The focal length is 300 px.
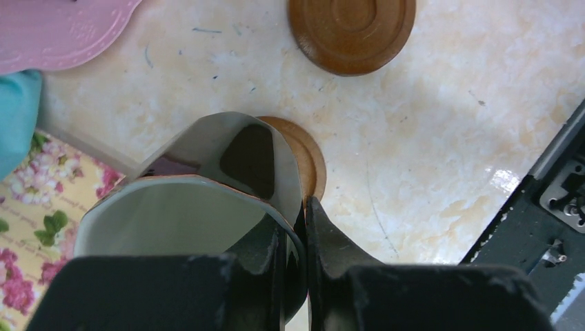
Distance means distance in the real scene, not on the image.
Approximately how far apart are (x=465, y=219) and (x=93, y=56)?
1.200ft

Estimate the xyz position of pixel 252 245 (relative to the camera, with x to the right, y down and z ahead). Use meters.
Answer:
(-0.013, 0.023, 0.086)

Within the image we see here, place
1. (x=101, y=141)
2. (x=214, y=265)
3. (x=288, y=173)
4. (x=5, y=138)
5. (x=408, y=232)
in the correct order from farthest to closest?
(x=408, y=232)
(x=101, y=141)
(x=5, y=138)
(x=288, y=173)
(x=214, y=265)

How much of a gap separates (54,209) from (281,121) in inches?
8.63

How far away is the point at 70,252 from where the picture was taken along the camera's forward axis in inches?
10.70

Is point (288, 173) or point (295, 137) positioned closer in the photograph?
point (288, 173)

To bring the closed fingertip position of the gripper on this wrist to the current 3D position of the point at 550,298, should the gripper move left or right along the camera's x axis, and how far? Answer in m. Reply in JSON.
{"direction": "right", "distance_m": 0.027}

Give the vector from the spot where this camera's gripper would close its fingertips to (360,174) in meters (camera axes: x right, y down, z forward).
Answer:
(0.060, -0.010, 0.136)

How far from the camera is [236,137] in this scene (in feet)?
0.50

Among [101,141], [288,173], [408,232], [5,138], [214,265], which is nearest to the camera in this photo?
[214,265]

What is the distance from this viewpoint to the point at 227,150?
0.14 metres

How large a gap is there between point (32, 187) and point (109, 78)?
118 mm

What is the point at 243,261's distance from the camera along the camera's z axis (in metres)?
0.07

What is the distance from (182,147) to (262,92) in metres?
0.15

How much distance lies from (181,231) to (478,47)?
295mm

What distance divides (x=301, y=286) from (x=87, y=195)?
0.24 metres

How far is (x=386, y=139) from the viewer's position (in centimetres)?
28.2

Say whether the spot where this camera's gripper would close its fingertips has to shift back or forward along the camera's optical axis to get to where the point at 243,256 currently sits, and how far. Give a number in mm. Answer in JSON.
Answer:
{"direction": "back", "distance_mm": 71}

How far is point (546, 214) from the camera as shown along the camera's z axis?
30.4cm

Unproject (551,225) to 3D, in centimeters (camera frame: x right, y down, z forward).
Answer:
(26.4, 6.3, 30.5)

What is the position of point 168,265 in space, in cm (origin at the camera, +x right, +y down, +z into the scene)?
(-1.5, 1.2, 3.5)

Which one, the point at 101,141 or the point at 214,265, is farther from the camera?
the point at 101,141

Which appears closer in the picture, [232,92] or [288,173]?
[288,173]

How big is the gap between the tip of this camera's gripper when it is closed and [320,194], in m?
0.13

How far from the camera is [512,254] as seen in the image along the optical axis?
0.31m

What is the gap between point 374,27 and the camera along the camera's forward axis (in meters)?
0.26

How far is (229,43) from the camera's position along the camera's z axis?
0.26 metres
